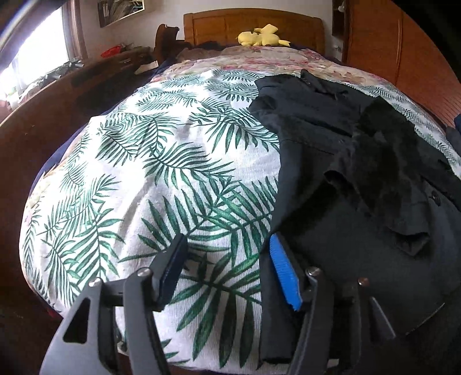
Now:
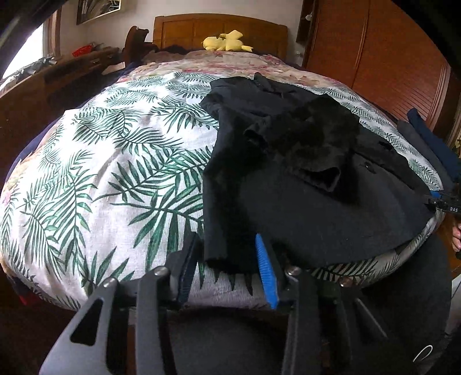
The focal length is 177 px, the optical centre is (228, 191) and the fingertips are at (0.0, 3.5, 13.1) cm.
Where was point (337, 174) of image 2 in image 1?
[424, 237]
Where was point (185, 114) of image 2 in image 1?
[233, 126]
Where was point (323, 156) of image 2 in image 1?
[406, 201]
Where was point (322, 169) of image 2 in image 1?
[412, 231]
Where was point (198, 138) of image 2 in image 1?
[256, 164]
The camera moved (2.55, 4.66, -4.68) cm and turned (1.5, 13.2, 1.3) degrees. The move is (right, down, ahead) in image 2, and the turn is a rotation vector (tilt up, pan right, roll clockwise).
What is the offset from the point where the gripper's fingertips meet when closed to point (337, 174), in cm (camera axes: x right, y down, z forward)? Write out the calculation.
Same point in image 1: (424, 237)
Lens distortion: too large to triangulate
Estimated depth ≈ 14.1 cm
Right of the camera ≈ 10.2 cm
Down from the camera ≈ -1.5 cm
Offset = (right, down, depth) - fingertips = (10.2, -1.5, 14.1) - (0.0, 3.5, 13.1) = (10.2, -5.0, 1.0) cm
Would the fingertips close on that exact spot? no
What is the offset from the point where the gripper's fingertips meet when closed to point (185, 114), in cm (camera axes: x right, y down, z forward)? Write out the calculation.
Same point in image 1: (233, 126)
Lens distortion: too large to triangulate
Estimated depth ≈ 26.6 cm
Right of the camera ≈ -7.1 cm
Down from the camera ≈ -12.6 cm
Offset = (right, down, depth) - fingertips = (-7.1, -12.6, 26.6) - (0.0, 3.5, 13.1) = (-7.1, -16.1, 13.5) cm
Would the fingertips close on that exact spot? no
